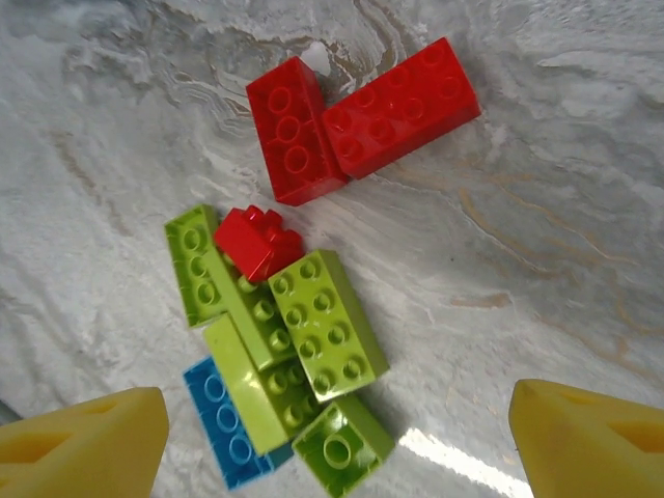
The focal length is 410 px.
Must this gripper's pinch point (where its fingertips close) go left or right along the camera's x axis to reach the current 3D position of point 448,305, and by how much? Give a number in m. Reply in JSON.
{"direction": "right", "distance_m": 0.050}

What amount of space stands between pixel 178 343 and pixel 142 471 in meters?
0.172

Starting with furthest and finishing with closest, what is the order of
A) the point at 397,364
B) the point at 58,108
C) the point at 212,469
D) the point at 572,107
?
the point at 58,108 → the point at 212,469 → the point at 397,364 → the point at 572,107

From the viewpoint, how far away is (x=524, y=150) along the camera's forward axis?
169 mm

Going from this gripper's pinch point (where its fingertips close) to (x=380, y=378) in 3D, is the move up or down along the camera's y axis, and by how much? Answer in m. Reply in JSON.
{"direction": "down", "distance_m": 0.025}

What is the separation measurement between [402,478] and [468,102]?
6.60 inches

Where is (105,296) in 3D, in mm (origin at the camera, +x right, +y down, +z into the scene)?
(-157, 32, 277)

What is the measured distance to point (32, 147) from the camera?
12.64 inches

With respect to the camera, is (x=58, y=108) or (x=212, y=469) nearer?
(x=212, y=469)

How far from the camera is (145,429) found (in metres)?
0.085

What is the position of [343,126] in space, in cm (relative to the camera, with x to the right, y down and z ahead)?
(0.5, -5.5, 18.2)

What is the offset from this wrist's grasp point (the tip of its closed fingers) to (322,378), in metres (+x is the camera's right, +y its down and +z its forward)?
(-0.006, 0.023, 0.089)

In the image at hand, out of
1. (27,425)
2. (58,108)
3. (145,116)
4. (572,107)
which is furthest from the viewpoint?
(58,108)

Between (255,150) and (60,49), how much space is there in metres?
0.213

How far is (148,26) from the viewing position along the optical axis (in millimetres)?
270

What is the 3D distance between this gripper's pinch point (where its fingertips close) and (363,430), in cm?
9.1

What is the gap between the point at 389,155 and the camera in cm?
18.3

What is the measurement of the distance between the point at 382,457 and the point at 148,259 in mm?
185

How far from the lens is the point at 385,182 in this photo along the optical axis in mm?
195

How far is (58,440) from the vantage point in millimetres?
70

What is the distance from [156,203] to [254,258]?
0.365 feet

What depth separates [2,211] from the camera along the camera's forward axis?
13.22 inches

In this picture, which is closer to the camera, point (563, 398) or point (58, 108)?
point (563, 398)

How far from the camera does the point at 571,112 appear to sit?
0.163 meters

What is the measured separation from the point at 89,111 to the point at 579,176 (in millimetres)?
314

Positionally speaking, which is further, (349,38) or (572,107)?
(349,38)

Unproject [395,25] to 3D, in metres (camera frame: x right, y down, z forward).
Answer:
(0.030, -0.109, 0.196)
